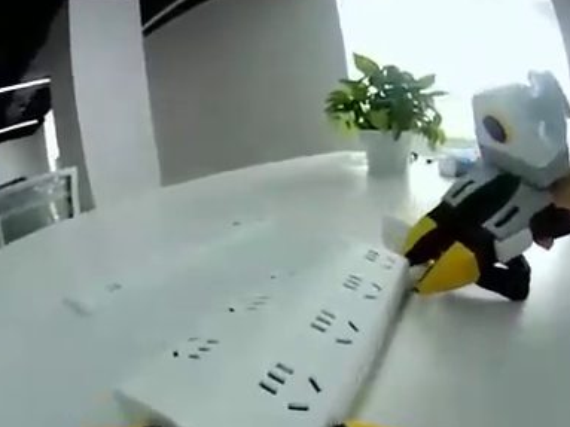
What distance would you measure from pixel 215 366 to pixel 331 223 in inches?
12.40

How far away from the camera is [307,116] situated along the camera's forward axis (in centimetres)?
242.6

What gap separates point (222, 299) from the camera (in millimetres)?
229

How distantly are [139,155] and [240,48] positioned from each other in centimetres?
129.4

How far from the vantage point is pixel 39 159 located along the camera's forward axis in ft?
11.478

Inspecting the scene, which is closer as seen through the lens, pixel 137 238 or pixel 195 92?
pixel 137 238

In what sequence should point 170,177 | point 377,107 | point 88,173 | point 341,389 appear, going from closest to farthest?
1. point 341,389
2. point 377,107
3. point 88,173
4. point 170,177

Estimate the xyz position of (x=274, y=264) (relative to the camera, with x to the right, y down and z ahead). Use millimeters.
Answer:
(-10, 47, 291)

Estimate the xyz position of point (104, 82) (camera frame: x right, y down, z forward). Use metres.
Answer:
(-1.359, -1.141, 2.090)

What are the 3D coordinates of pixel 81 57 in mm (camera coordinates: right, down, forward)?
(-1482, -1342, 1882)

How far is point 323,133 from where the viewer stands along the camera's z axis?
2395mm

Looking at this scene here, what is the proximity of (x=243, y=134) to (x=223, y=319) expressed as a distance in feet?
8.947

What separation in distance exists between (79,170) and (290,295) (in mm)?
2528

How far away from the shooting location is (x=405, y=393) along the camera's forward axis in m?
0.129

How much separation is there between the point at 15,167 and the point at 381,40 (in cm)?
473.3

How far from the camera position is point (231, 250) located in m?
0.334

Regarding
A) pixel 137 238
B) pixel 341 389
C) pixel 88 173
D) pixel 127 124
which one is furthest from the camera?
pixel 127 124

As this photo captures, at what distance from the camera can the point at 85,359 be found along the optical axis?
0.158m

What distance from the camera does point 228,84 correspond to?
105.69 inches

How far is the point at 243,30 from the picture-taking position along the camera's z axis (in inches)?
96.95

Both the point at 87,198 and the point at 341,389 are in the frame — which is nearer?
the point at 341,389

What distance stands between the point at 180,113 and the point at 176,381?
129.16 inches

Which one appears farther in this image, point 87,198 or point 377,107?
point 87,198
